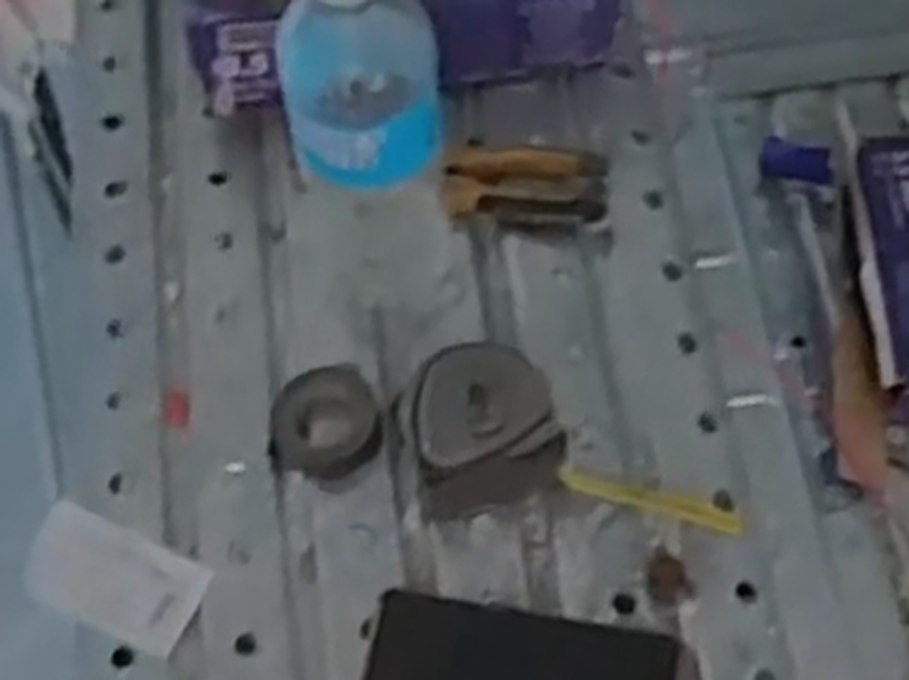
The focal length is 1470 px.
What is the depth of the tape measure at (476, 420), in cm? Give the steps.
Opposite edges: (466, 341), (466, 514)
True size across the view ≈ 9.5 cm
Size in the image = 514 - 341 = 173 px
Depth = focal length · true size / size in the image = 1470 · 9.5 / 173 = 80.7 cm
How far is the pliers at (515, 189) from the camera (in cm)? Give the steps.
Opposite edges: (442, 186), (604, 186)
True size across the view ≈ 9.9 cm
Size in the image = 604 - 442 = 162 px
Depth = focal length · true size / size in the image = 1470 · 9.9 / 162 = 89.8 cm
